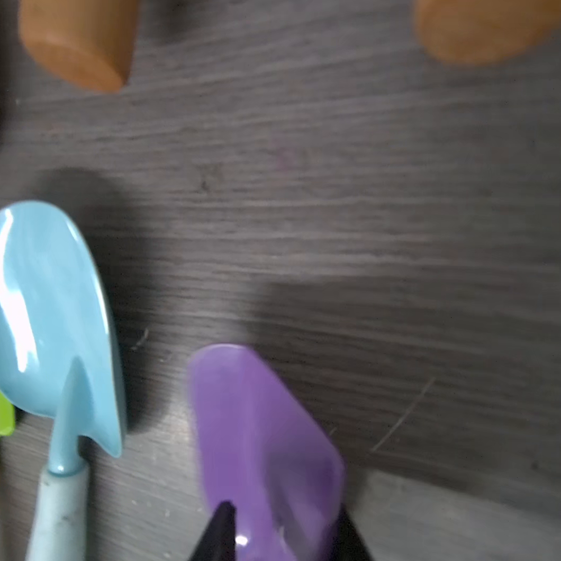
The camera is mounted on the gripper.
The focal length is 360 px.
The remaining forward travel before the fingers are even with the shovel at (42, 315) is 5.6 centimetres.
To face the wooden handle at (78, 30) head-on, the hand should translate 4.6 centimetres to the left and 10.5 centimetres up.
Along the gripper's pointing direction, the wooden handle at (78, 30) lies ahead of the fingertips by 3.1 centimetres.
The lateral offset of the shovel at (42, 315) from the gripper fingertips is 9.2 centimetres to the left.
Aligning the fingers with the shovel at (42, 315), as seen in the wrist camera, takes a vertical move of 2.8 centimetres up.
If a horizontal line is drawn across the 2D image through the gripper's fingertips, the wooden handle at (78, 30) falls above it.
